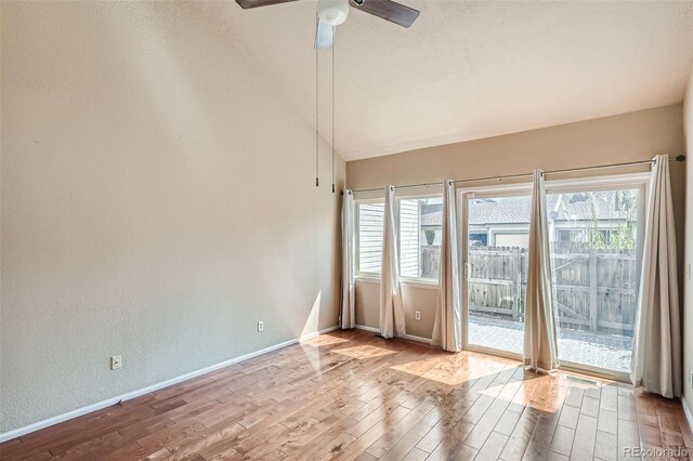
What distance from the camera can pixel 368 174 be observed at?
207 inches

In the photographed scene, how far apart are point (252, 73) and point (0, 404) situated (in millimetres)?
3749

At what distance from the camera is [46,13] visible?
270 centimetres

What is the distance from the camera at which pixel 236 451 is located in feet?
7.73

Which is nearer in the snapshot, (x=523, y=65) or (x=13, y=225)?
(x=13, y=225)

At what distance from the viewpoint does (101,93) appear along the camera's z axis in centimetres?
298

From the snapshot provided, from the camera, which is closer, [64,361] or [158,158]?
[64,361]

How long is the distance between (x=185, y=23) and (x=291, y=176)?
197 centimetres

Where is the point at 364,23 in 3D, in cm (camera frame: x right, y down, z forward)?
(17, -193, 328)

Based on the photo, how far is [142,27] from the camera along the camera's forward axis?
3211mm

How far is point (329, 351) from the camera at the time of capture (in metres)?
4.38

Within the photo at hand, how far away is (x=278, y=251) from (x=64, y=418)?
8.15 feet

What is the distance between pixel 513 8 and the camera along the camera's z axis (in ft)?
9.07

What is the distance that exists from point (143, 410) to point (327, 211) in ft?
10.6

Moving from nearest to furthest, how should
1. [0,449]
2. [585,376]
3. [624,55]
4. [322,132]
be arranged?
[0,449] → [624,55] → [585,376] → [322,132]

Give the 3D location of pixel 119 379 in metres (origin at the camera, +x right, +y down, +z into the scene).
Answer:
(-1.97, 1.29, 3.07)

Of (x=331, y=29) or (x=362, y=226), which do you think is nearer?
(x=331, y=29)

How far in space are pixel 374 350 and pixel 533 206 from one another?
2498 millimetres

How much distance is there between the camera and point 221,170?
3855 millimetres

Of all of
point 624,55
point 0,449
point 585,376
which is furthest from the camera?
point 585,376

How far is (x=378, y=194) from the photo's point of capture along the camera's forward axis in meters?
5.18

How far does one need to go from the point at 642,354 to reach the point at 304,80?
4.43 m

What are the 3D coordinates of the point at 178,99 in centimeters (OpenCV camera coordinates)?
(-166, -130, 348)
